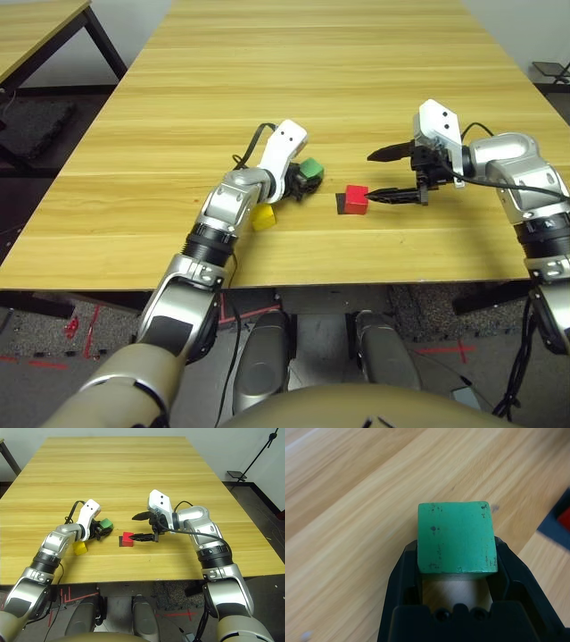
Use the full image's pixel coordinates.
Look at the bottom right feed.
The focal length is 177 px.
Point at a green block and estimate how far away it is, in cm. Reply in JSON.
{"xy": [456, 537], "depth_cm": 9.9}
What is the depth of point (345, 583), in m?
0.14
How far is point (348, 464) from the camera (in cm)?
18.4
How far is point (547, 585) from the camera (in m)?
0.14
